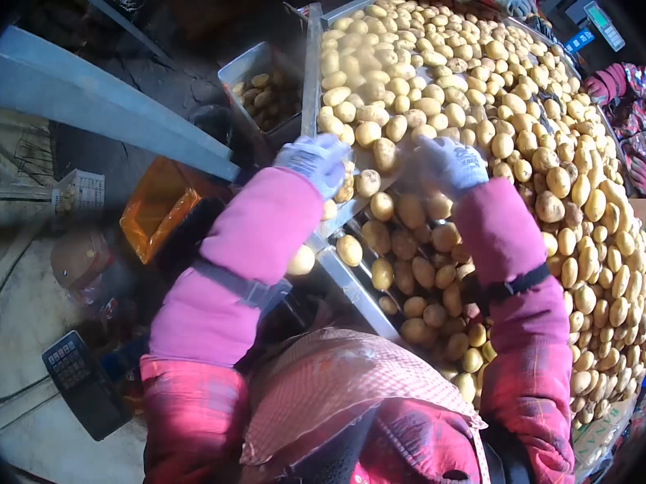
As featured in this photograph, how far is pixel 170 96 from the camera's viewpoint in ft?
4.553

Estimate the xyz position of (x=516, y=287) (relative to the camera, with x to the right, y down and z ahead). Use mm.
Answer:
(229, 53, 224)

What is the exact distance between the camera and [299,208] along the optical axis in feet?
0.852

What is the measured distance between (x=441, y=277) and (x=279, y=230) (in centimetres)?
26.9

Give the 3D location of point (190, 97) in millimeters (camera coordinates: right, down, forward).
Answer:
(-924, -1023, 1344)

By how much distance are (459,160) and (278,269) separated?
0.268 m

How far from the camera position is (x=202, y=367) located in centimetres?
18.9

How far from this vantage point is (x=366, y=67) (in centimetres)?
38.7

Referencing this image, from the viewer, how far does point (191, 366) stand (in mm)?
183

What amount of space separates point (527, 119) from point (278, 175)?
478 mm

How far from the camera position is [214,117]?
109.2 centimetres

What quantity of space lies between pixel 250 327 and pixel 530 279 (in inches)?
13.06

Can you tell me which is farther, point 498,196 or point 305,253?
point 305,253

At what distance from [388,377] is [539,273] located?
0.227m

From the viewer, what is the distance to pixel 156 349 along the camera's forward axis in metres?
0.182

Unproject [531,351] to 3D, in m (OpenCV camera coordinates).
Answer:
(0.225, 0.115, 0.175)

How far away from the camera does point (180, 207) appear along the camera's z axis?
0.610 metres

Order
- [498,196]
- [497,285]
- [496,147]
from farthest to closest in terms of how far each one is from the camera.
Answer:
[496,147]
[497,285]
[498,196]

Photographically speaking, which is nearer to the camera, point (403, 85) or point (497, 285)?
point (497, 285)

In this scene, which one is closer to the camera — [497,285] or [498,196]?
[498,196]

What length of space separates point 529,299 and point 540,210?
183 mm

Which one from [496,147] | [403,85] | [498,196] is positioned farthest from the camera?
[403,85]

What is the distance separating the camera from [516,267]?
0.221m
